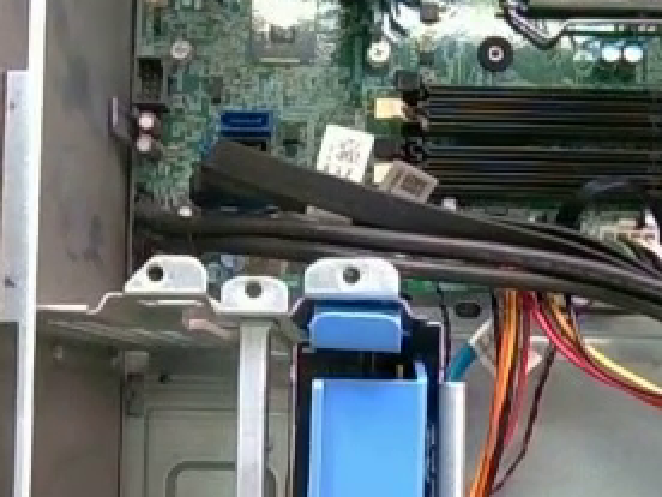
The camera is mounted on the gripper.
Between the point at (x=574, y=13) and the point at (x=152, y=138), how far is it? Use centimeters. 14.5 cm.
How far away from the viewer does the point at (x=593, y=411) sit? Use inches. 12.7 in.
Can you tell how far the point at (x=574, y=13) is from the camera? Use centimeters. 32.4 cm.
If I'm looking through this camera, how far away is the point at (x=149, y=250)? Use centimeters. 30.7 cm.
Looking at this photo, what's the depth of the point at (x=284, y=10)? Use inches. 13.0 in.
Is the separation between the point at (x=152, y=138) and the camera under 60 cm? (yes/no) Yes.
